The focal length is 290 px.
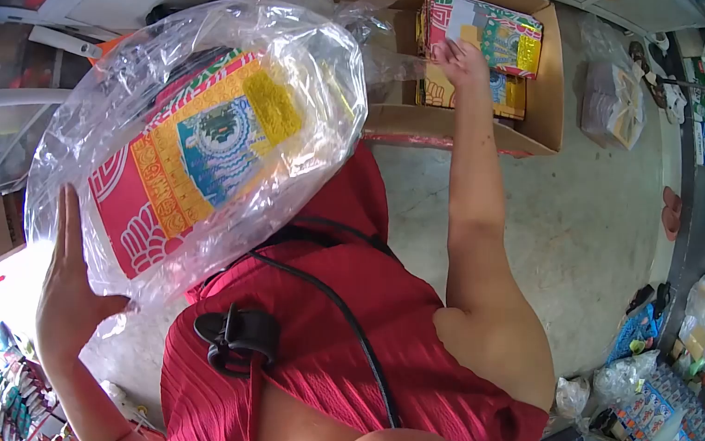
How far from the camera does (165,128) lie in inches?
10.34

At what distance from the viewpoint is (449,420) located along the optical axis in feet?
0.40

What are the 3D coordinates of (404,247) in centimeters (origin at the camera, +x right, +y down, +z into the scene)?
(15.8, 8.1, 85.9)

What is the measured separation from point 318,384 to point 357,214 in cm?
31.1

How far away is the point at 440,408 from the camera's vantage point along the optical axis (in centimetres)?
12.9

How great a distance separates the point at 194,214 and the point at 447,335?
274 millimetres

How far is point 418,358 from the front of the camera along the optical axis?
168 mm

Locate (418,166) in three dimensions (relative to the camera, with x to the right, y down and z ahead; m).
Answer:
(0.179, -0.149, 0.758)

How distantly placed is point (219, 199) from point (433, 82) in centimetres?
58.4

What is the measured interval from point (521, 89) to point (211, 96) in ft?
2.48

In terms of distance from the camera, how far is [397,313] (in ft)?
0.65

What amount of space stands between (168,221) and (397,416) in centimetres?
28.9

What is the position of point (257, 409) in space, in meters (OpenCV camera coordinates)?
(-0.061, 0.118, 0.144)

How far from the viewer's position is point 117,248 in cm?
25.4

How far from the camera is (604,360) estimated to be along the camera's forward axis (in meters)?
1.01

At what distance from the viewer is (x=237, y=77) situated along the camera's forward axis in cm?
25.4

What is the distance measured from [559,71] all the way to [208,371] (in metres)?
0.83

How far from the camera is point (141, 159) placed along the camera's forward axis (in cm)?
25.9
